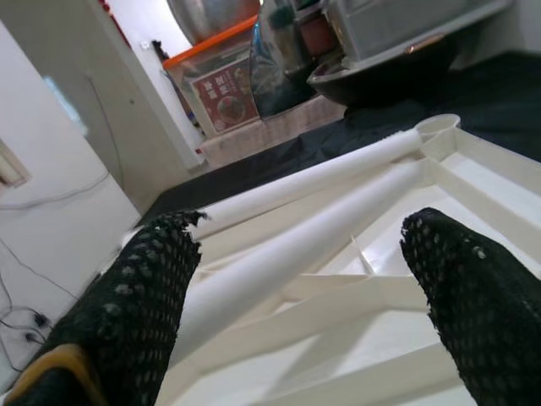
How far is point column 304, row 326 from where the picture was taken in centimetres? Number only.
26.7
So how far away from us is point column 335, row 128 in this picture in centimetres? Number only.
66.8
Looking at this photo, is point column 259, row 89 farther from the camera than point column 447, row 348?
yes
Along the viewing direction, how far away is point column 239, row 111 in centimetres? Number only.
104.8
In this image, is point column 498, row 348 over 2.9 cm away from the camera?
yes
